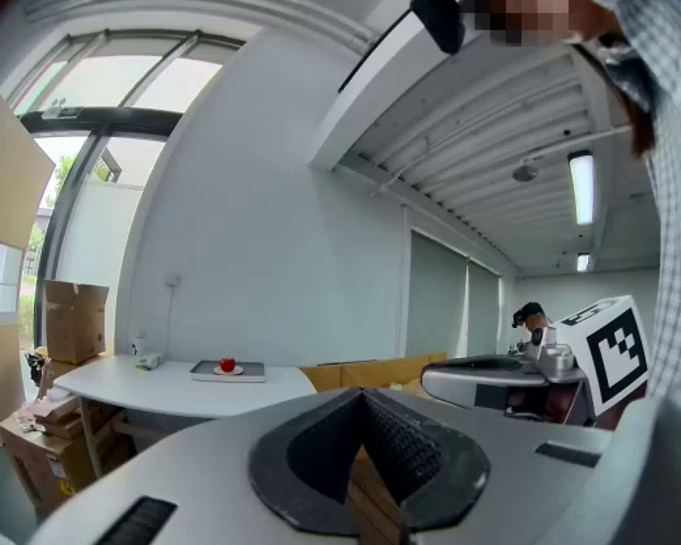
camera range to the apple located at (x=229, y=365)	0.89 metres
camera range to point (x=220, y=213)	1.29 metres
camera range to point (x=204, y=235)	1.23 metres
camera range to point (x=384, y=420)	0.08 metres
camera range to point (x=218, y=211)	1.29 metres
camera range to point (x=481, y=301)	3.30 metres
